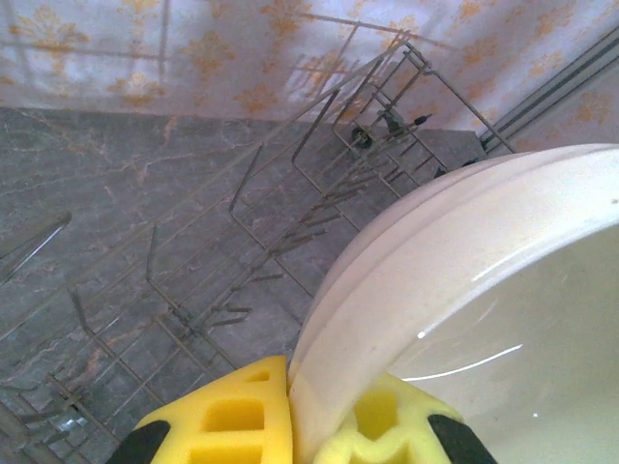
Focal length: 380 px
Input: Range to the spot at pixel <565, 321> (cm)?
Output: About 11.6 cm
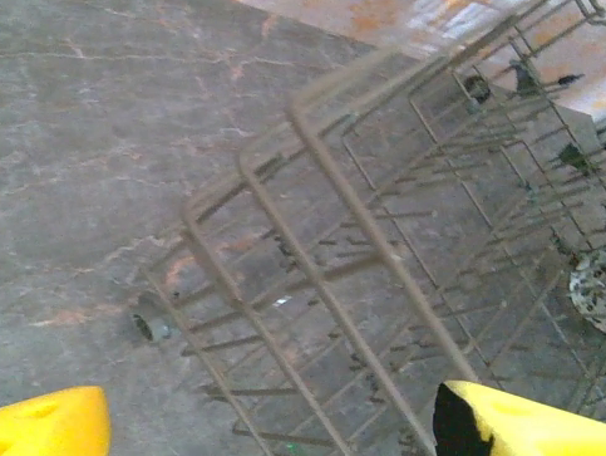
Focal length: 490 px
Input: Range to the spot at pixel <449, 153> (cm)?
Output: About 56.3 cm
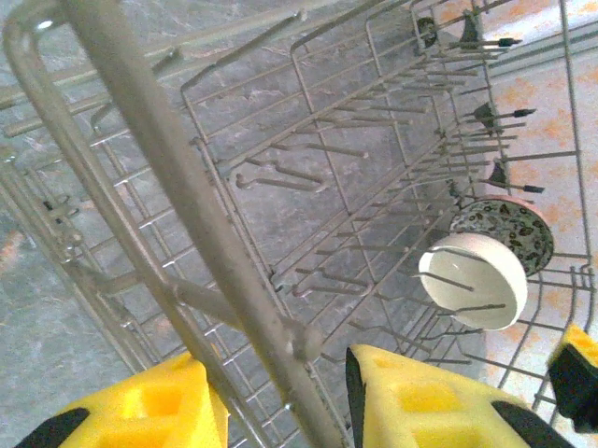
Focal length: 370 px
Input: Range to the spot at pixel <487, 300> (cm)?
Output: About 38.7 cm
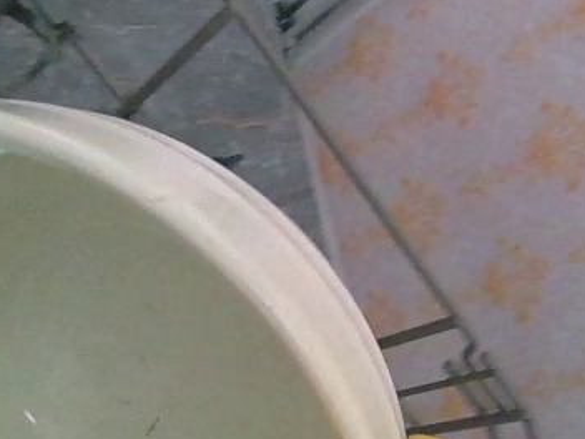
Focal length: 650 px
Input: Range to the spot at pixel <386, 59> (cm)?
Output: About 50.3 cm
